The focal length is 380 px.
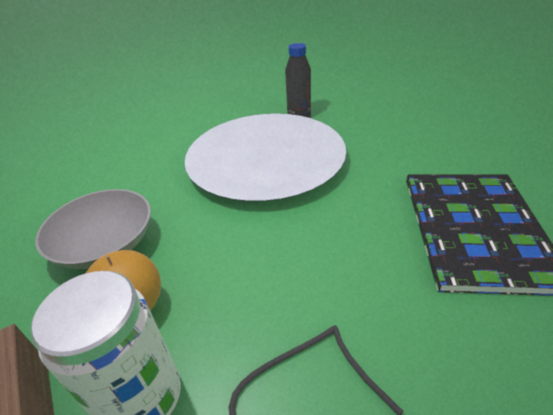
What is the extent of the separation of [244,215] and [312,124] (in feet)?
0.786

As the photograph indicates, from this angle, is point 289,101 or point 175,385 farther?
point 289,101

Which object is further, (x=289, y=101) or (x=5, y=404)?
(x=289, y=101)

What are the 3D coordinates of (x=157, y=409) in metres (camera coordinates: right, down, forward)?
(-0.094, 0.160, 0.303)

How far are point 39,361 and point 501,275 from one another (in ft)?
1.518

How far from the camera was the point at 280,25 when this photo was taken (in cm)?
123.3

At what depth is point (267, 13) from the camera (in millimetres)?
1364

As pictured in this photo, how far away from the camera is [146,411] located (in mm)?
293

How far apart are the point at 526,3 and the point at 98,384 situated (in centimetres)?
157.7

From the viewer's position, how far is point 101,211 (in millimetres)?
522

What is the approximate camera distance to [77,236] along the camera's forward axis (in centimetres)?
49.9

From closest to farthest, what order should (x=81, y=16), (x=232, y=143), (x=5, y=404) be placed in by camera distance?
(x=5, y=404), (x=232, y=143), (x=81, y=16)

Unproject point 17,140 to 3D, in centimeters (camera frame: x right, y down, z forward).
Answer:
(-49.8, -12.9, 73.4)

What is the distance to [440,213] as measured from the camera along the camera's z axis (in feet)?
1.576

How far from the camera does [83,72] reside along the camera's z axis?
1011mm

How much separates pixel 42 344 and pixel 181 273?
21.5 centimetres

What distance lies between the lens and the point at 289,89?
686 millimetres
